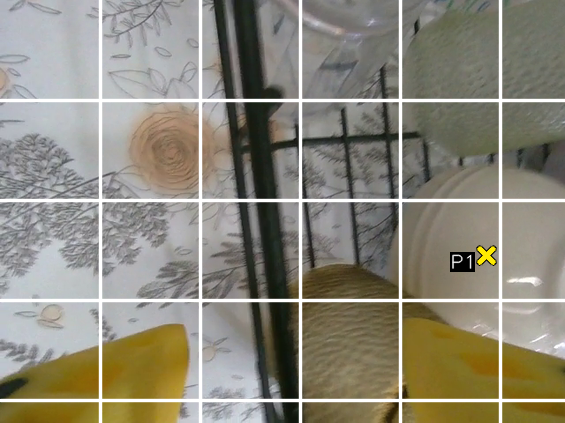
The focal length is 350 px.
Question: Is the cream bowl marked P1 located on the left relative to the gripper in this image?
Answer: no

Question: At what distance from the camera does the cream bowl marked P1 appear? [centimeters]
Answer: From the viewpoint of this photo, the cream bowl marked P1 is 14.5cm away.

